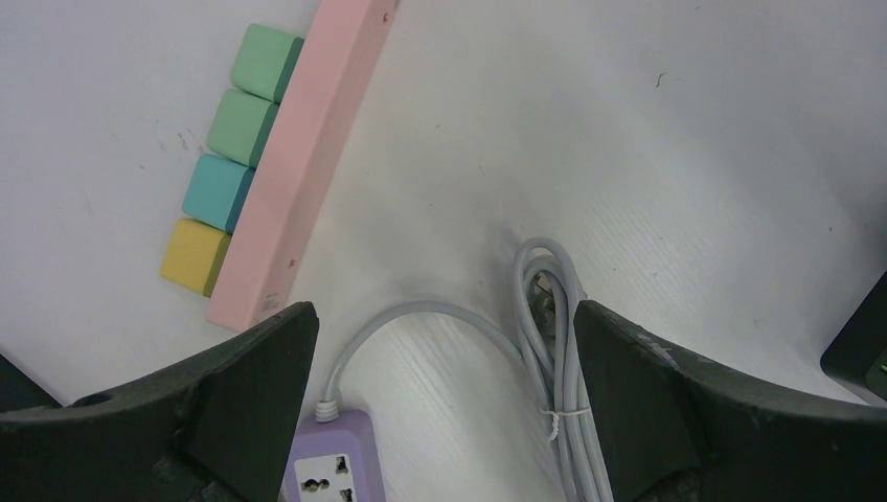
Q1. On screen, relative to the pink power strip at <334, 41>, is the plug at <334, 471> up or down?
A1. Down

Q2. Judging by the picture, is the pink power strip at <334, 41> right of the gripper or left of it?
A2. Left

Q3. Which lateral side of the fingertips, as seen in the photo, is the plug at <334, 471> on?
A3. Left

